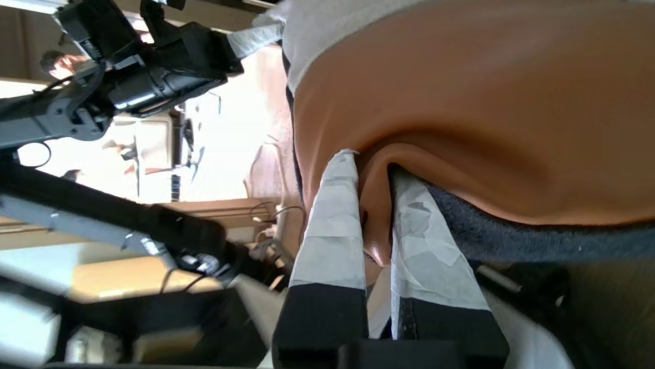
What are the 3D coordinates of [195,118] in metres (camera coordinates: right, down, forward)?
(-1.493, -0.754, 4.096)

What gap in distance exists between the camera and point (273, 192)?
1.789 m

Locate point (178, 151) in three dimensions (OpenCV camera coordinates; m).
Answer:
(-1.841, -0.403, 4.469)

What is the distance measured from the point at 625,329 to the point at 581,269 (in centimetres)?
10.5

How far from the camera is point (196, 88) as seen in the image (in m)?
0.430

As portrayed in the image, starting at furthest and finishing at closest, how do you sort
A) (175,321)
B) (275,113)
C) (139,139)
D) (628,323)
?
(139,139), (275,113), (628,323), (175,321)

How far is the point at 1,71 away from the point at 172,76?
5.214 meters

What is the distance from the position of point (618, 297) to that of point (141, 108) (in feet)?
2.498

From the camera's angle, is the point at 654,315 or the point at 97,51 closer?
the point at 97,51

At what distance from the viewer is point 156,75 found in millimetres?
423

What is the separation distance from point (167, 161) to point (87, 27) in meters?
4.309

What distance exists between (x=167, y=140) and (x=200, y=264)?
4273mm

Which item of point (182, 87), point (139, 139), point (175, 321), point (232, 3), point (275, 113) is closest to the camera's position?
point (175, 321)

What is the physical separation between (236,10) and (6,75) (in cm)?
497.3

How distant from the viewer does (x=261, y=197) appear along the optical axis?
192.0 cm

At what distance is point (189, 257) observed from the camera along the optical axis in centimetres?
61.2

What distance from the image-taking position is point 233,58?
420mm

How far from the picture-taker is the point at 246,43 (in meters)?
0.407

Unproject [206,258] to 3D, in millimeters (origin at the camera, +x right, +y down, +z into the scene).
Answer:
(-210, 128, 625)

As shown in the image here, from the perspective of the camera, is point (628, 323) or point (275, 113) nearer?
point (628, 323)

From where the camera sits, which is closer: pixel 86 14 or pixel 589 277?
pixel 86 14

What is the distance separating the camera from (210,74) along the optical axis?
16.08 inches

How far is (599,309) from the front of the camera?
0.578 metres
